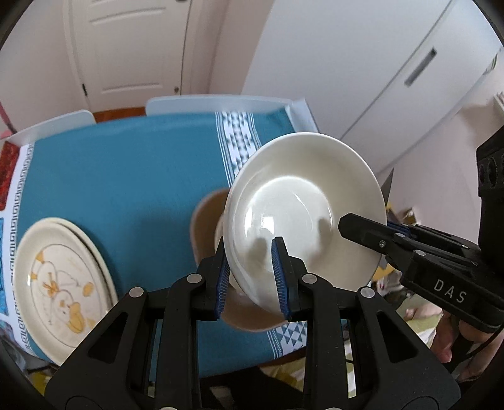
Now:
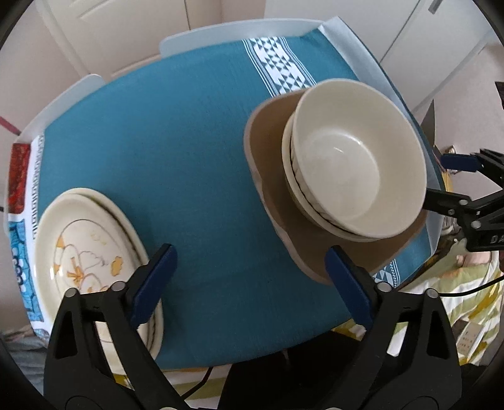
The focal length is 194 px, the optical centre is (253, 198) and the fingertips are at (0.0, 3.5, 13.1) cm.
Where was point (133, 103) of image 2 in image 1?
[114, 153]
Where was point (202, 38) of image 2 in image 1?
[182, 105]
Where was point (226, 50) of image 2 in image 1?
[199, 121]
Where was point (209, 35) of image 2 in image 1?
[189, 104]
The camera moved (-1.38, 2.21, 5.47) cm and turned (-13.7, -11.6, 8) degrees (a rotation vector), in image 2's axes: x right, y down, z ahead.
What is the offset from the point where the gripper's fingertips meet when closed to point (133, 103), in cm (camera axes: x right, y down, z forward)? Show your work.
In image 1: (114, 153)
Lens distortion: too large to triangulate
Depth by eye ≈ 17.9 cm
Right of the camera ≈ -14.4 cm
Down from the camera ≈ -11.4 cm
From the fingertips = (right, down, depth) - fingertips = (-14.4, -11.4, 17.9) - (0.0, 3.5, 13.1) = (-14.4, -14.9, 4.8) cm
Would the fingertips close on that exact spot? no
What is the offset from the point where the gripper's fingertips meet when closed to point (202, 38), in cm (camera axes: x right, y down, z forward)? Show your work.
In image 1: (182, 105)
Lens distortion: too large to triangulate
Depth by eye ≈ 18.7 cm
Right of the camera ≈ -6.9 cm
Down from the camera ≈ -21.5 cm
From the fingertips = (right, down, depth) - fingertips = (-6.9, -21.5, 18.7) - (0.0, 3.5, 13.1) = (-6.9, -25.0, 5.6) cm
Would the fingertips close on that exact spot? no
